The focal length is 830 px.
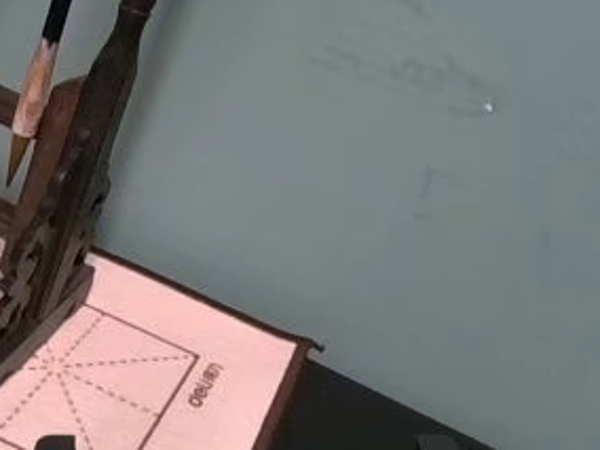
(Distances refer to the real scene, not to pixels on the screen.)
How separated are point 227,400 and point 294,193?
0.112 m

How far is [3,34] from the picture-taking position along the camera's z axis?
42.0 cm

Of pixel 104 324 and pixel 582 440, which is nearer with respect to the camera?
pixel 104 324

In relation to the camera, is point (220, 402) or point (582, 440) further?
point (582, 440)

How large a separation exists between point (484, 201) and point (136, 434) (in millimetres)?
196

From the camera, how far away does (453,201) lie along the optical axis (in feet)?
1.344

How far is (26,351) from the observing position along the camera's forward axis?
13.02 inches

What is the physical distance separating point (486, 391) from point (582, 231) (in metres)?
0.099

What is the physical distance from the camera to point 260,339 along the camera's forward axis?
0.417m

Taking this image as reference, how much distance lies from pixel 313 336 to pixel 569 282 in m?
0.131

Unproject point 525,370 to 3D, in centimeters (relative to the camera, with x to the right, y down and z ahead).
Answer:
(11.3, 7.4, 43.5)

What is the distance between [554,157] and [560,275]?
6.0cm

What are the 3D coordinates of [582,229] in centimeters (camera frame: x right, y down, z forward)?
(13.0, 0.2, 40.2)

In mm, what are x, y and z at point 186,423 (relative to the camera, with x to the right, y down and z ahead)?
(-48, 83, 345)

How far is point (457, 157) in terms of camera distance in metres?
0.401

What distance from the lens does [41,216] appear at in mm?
300

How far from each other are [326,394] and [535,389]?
11.4cm

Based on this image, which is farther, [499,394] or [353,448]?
[499,394]

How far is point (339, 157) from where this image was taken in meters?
0.412

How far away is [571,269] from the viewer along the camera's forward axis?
1.347 ft

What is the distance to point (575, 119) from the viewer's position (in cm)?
38.4
